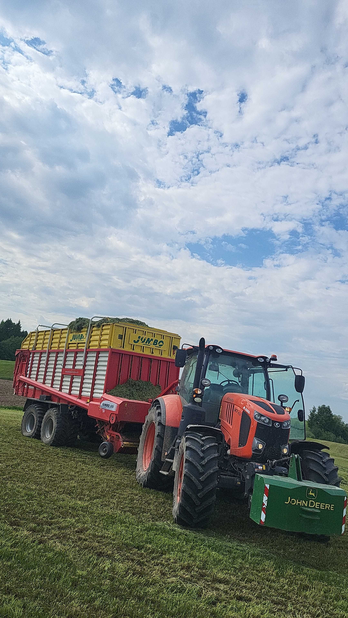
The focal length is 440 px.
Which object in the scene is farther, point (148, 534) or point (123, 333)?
point (123, 333)

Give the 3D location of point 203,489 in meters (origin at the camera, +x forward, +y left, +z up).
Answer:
(5.14, -0.35, -2.12)

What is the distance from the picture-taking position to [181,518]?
17.2 ft

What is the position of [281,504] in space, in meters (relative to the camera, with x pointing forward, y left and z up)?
(4.78, -1.17, -2.14)

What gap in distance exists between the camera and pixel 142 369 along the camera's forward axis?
995 cm

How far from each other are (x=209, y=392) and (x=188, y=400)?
426mm

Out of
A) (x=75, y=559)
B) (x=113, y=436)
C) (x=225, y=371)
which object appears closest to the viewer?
(x=75, y=559)

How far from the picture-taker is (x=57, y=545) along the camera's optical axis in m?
4.16

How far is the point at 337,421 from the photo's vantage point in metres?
49.6

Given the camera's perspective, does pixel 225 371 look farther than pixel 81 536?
Yes

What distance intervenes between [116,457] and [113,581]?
22.1ft

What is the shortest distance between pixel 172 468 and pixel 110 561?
7.15 ft

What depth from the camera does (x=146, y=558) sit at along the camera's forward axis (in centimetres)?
416

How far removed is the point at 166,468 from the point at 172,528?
5.26ft

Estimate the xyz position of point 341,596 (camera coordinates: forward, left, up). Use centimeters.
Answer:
(402, -153, -264)

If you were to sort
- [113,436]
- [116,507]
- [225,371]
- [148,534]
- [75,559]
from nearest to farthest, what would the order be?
[75,559], [148,534], [116,507], [225,371], [113,436]

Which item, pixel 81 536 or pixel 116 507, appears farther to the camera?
pixel 116 507

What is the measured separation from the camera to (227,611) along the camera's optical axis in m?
3.40

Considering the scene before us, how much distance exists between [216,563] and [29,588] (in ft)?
5.97

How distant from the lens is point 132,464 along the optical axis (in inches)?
369

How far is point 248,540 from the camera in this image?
524 cm

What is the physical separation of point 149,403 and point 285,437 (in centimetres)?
366

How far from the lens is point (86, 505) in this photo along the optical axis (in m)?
5.63
